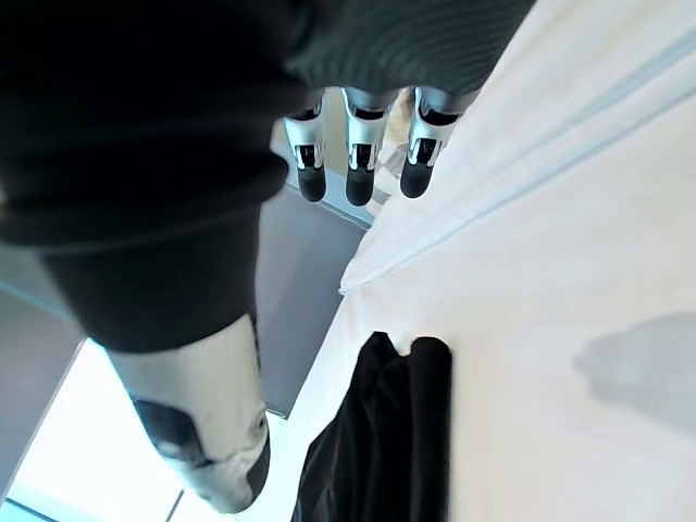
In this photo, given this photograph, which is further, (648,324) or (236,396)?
(648,324)

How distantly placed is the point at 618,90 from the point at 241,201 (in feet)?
1.003

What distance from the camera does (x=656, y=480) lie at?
119mm

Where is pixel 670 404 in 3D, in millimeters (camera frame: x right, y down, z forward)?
(130, 51, 126)

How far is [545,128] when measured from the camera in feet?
1.035

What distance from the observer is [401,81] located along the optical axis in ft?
0.252

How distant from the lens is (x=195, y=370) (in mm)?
71

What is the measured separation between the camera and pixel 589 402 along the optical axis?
0.522 feet

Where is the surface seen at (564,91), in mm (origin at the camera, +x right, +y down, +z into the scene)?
(208, -168, 301)

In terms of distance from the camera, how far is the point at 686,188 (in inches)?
6.17

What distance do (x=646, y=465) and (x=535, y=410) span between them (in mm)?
64

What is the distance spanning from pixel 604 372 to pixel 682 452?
0.154 ft

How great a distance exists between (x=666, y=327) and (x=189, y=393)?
18.7 centimetres

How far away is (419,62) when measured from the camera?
0.072 meters

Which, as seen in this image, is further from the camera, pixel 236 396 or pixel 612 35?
pixel 612 35

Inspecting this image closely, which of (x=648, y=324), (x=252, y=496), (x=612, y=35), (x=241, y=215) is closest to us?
(x=241, y=215)

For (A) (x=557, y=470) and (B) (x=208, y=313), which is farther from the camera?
(A) (x=557, y=470)

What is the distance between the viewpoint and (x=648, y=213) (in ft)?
0.565

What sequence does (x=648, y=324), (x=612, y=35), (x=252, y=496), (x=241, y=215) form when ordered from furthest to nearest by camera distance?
(x=612, y=35), (x=648, y=324), (x=252, y=496), (x=241, y=215)

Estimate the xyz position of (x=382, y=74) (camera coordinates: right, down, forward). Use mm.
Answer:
(10, -44, 73)

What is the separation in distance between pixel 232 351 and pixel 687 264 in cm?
19.2

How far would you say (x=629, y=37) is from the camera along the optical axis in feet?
0.774

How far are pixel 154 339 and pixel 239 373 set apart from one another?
0.84 inches
